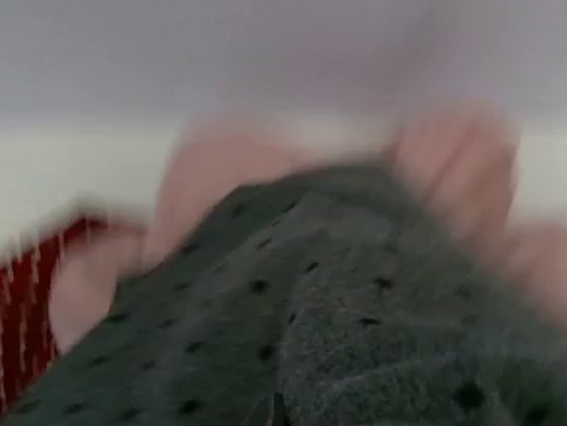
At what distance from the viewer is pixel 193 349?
174 mm

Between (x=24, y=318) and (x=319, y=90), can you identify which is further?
(x=319, y=90)

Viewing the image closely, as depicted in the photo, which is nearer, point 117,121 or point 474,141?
point 474,141

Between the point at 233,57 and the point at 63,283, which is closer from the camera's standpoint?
the point at 63,283

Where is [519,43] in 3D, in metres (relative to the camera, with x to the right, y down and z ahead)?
(0.151, -0.107, 0.495)

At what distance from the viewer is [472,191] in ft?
1.282

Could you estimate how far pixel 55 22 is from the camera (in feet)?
1.576

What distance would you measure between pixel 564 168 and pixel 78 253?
34.8 cm

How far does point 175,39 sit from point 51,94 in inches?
4.16

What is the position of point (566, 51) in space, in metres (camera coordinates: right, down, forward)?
(0.184, -0.104, 0.503)

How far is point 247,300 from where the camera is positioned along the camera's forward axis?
0.594 feet

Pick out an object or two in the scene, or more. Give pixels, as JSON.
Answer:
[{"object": "skirt", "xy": [329, 370]}]

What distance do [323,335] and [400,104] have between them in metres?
0.416

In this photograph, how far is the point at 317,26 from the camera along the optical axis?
0.482 metres

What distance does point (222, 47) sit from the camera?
0.498 meters

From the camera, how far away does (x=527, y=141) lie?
555 mm

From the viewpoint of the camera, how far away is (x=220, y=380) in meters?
0.167

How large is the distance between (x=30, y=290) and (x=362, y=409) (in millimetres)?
280
